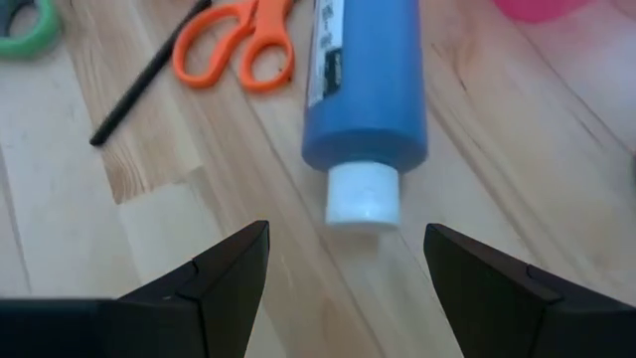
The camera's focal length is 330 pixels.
I need to point straight at the blue paint bottle. How much left/right, how much up/down? Round it.
Shift 1 centimetre right and 4 centimetres up.
